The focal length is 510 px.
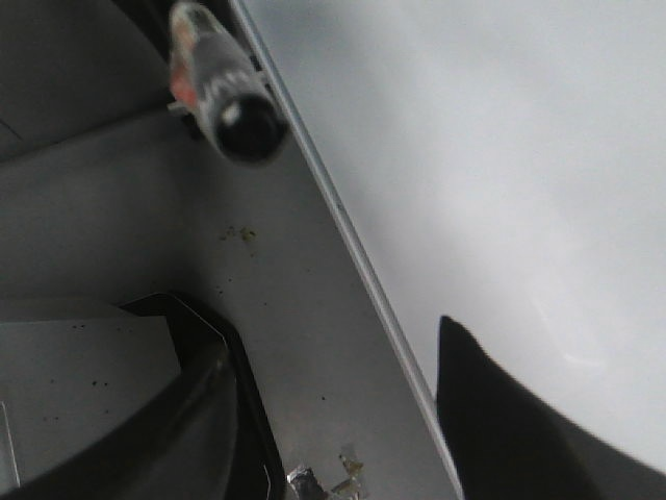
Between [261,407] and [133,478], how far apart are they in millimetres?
1020

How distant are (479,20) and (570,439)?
11.69 inches

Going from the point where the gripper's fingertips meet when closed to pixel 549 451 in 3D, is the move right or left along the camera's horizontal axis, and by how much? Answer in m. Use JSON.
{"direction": "right", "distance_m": 0.026}

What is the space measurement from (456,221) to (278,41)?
262 millimetres

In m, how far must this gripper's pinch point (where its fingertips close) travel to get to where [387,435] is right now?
0.990

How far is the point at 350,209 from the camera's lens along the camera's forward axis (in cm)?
44.2

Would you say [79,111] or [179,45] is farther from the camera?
[79,111]

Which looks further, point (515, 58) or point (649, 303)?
point (515, 58)

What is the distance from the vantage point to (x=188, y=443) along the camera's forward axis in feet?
0.266

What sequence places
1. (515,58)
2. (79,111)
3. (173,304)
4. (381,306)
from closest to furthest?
(515,58) → (381,306) → (173,304) → (79,111)

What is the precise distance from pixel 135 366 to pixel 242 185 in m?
0.551

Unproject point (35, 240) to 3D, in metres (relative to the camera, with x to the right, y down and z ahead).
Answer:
(-0.647, 0.005, 1.139)

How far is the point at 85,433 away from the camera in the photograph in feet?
1.978

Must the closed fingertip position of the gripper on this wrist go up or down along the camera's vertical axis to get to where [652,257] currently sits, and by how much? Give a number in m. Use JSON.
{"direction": "up", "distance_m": 0.022}

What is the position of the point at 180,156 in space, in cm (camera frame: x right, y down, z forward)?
(-35.5, -19.4, 122.5)

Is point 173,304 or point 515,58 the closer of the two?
point 515,58

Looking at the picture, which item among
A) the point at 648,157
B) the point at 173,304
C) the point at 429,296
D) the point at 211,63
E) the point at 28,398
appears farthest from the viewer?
the point at 173,304

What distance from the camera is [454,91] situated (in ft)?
1.108

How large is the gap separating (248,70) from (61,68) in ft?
3.394

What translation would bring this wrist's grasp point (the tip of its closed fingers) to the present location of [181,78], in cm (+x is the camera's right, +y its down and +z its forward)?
(-5.1, -8.4, 5.0)

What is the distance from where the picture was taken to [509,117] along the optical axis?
1.014 ft

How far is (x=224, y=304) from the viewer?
1.116 metres

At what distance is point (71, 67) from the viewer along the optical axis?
1018 mm

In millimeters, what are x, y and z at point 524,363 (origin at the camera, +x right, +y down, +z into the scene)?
(122, 78, 322)

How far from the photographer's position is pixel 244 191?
1.199 m

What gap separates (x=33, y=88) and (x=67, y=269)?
377mm

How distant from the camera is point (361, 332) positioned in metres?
1.098
